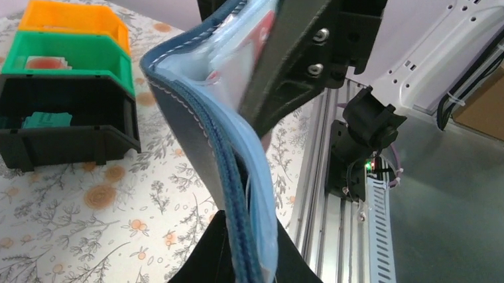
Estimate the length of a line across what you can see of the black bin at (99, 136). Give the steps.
Actual size ≈ 13.0 cm
Opposite edges: (58, 163), (59, 76)
Apparent size = √((59 - 58)² + (163 - 76)²) = 87 px
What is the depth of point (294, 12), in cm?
12.1
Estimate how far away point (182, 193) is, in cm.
42.5
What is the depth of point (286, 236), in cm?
7.2
